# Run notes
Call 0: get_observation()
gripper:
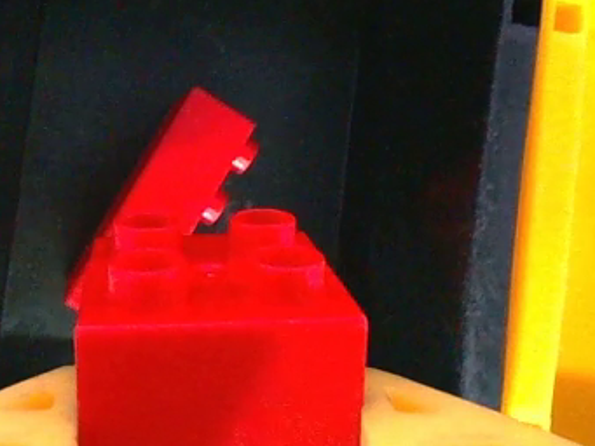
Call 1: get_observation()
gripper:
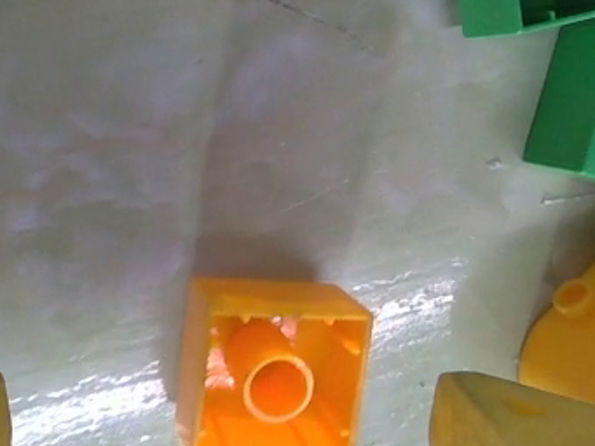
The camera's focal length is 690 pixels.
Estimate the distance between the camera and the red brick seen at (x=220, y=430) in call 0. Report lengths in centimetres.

Roughly 7.2 cm

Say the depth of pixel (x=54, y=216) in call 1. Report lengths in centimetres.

Roughly 13.2 cm

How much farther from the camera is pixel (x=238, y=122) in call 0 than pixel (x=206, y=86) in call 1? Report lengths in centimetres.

3.9 cm

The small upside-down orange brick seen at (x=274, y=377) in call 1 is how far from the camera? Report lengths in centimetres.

Roughly 13.5 cm

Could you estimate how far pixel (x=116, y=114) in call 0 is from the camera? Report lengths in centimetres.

Roughly 19.6 cm

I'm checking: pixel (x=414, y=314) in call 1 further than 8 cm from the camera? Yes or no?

Yes

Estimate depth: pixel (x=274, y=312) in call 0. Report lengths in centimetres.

Roughly 7.1 cm

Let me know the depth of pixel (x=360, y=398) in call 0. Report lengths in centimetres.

Roughly 7.4 cm

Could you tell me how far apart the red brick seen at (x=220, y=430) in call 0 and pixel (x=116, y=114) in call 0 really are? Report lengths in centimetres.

Roughly 14.3 cm

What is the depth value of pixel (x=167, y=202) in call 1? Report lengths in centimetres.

Roughly 13.8 cm

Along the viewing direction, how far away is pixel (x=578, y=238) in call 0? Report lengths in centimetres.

Roughly 24.5 cm

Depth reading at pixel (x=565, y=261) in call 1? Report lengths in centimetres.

Roughly 17.1 cm

